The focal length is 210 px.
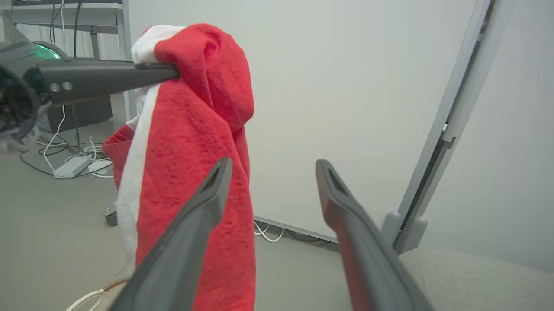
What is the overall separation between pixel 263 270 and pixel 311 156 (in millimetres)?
405

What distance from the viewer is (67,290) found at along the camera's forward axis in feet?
1.782

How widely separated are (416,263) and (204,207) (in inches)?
17.45

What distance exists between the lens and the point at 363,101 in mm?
577

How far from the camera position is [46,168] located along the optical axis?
105.0 cm

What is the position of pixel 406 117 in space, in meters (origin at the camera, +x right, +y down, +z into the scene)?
(0.353, -0.099, 0.563)

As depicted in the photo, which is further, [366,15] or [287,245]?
[287,245]

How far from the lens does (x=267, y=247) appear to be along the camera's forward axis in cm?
77.9

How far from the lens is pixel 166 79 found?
0.472 feet

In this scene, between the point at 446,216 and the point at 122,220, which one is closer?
the point at 122,220

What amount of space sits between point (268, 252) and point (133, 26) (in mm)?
903

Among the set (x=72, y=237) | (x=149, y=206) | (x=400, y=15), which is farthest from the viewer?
(x=72, y=237)

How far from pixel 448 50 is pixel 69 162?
1664mm

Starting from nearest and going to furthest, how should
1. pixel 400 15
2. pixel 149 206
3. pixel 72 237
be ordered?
pixel 149 206, pixel 400 15, pixel 72 237

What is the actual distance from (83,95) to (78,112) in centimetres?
211.8

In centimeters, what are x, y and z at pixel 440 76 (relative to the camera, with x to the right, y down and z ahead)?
(40.9, -19.4, 51.0)

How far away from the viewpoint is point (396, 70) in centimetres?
53.1

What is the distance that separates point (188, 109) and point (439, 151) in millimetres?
669

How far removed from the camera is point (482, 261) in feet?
1.165

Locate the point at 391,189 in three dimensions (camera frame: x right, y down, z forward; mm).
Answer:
(355, 108, 640)

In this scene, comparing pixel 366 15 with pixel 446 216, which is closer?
pixel 366 15

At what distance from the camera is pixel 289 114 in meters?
0.645

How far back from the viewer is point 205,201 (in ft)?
0.257
